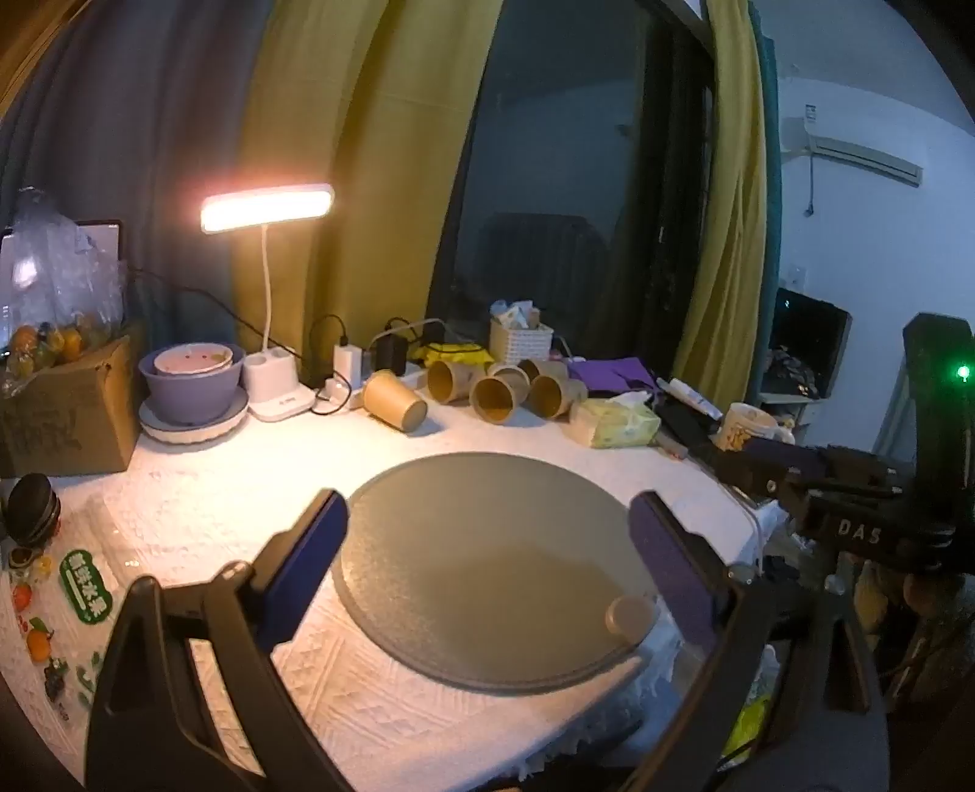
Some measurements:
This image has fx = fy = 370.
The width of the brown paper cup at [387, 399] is 6.0 centimeters.
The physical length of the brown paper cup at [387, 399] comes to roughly 9.9 centimeters.
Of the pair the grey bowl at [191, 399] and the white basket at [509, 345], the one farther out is the white basket.
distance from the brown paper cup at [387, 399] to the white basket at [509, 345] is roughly 27.3 centimeters
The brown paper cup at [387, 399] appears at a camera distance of 50.6 centimeters.
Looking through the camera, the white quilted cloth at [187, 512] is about 26.8 centimeters away.
